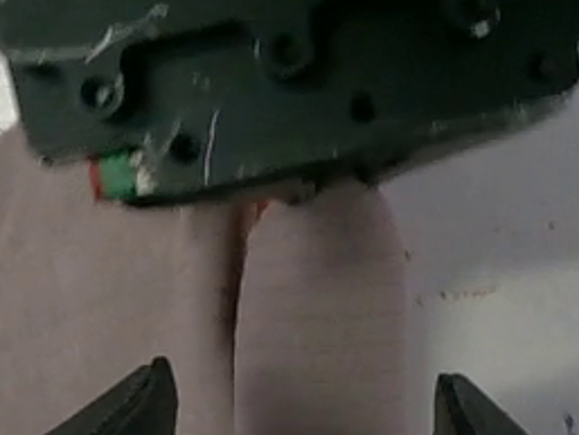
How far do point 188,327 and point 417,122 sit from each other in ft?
0.381

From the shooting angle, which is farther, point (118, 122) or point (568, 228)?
point (568, 228)

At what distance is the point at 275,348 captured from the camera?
7.67 inches

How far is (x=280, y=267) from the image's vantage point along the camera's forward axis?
0.196m

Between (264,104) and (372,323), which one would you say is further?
(372,323)

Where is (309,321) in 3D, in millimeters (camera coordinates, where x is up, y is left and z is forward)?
(-23, -5, 194)

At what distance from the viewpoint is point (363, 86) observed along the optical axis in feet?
0.320

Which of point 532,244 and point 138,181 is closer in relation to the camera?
point 138,181

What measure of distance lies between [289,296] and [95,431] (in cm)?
9.0

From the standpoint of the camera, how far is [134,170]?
0.328ft

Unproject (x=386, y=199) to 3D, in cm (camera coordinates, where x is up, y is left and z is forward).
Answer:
(0.4, -2.2, 20.1)

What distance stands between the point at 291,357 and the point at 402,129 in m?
0.105

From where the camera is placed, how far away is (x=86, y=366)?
0.666ft

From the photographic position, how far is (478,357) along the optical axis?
0.195 meters

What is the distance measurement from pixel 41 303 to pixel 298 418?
0.213 feet

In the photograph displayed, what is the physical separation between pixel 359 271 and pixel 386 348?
0.018 meters

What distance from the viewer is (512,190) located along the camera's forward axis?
0.199 meters

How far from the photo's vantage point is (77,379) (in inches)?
7.98

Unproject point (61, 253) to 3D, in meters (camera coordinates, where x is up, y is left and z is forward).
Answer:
(-0.009, 0.052, 0.207)

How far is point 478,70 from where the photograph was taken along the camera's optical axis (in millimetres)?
97
